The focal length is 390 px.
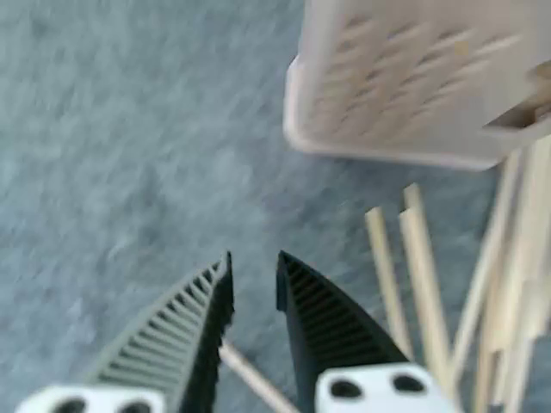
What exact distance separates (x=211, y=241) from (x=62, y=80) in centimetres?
14.3

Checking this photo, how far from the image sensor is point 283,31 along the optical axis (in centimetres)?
26.2

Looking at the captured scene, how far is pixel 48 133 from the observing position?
0.791 feet

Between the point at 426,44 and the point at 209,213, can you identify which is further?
the point at 209,213

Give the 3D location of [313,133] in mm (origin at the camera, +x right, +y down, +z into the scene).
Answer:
(23, -44, 227)

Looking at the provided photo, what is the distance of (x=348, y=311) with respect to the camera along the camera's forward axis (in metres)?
0.10

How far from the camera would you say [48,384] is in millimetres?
212

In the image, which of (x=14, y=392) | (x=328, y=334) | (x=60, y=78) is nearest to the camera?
(x=328, y=334)

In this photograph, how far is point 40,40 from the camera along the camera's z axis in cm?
25.6

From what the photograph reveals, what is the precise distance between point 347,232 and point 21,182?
198 millimetres

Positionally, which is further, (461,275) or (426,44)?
(461,275)

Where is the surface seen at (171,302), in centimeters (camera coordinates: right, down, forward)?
(-2.6, 2.4, 10.0)

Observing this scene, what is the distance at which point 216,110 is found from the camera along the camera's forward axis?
24.7cm

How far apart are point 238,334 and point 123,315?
6.5cm

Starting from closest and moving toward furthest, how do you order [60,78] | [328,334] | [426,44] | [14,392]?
[328,334]
[426,44]
[14,392]
[60,78]

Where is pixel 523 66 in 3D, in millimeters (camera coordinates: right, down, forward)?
(91, -52, 142)

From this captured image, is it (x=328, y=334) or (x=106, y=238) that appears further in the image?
(x=106, y=238)

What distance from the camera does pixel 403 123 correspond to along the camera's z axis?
0.20m

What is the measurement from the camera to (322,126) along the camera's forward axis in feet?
0.70

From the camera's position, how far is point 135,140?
241 millimetres

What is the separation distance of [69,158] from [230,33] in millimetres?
131

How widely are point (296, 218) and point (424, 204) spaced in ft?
0.26

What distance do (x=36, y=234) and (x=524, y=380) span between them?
292 millimetres
